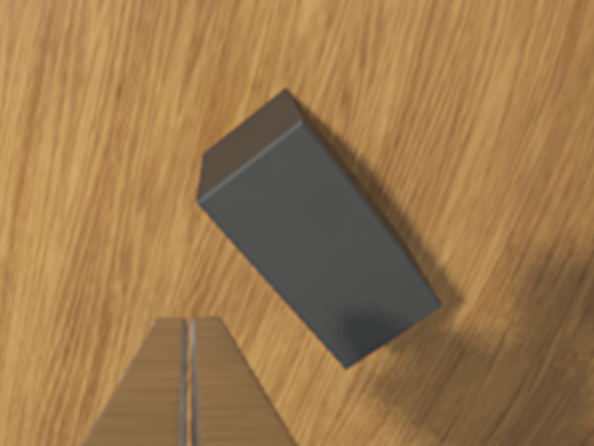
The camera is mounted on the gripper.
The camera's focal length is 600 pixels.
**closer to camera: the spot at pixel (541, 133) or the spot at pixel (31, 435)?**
The spot at pixel (541, 133)

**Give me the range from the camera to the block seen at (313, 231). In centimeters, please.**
20.2 cm

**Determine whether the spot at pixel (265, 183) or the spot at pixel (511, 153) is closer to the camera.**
The spot at pixel (265, 183)

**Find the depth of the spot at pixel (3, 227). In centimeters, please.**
25.0 cm

